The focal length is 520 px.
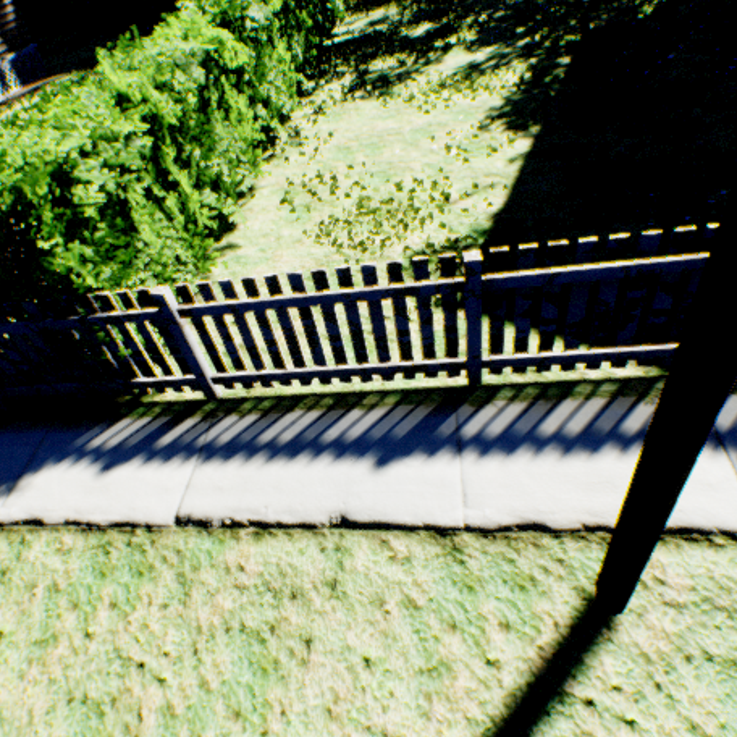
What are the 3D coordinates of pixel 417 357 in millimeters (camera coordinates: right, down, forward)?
(458, -88, 5057)

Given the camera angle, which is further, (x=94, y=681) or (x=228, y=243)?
(x=228, y=243)

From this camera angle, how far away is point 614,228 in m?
6.13

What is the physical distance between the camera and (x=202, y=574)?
3561 millimetres

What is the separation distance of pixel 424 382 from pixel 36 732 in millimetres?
3809

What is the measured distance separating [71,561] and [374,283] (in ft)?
10.5

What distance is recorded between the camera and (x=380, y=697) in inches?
112

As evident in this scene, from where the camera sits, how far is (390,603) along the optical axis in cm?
324

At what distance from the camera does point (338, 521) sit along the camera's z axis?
3742 millimetres

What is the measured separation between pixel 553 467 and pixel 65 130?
4.82m

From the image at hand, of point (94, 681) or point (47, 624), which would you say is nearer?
point (94, 681)

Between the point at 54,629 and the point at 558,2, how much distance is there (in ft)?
53.3

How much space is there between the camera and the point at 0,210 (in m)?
3.79

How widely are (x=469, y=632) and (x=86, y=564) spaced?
286 cm

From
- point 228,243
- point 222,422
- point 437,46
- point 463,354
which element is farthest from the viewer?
point 437,46

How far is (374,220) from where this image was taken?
7.21 meters

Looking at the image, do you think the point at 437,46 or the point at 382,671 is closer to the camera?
the point at 382,671

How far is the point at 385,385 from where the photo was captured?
4.85 m

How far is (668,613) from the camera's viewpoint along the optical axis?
3008 mm

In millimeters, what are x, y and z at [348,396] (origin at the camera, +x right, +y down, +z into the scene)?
(-196, 266, 4659)

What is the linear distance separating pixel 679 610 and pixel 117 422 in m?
4.71

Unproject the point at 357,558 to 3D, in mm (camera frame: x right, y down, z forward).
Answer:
(-81, 1315, 3498)

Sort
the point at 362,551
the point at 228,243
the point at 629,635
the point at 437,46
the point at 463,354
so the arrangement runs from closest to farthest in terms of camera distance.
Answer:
1. the point at 629,635
2. the point at 362,551
3. the point at 463,354
4. the point at 228,243
5. the point at 437,46
